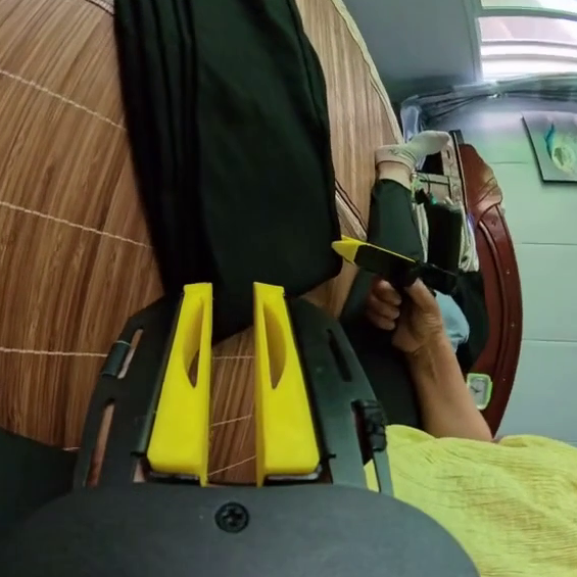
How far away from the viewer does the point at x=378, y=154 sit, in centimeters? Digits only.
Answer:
86.1
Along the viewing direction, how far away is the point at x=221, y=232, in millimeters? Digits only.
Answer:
207
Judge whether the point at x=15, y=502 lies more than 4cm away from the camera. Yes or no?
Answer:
yes
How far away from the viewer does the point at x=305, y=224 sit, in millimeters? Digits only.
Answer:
318
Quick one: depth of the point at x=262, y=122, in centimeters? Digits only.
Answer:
24.8
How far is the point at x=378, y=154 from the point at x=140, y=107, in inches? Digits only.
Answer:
34.0
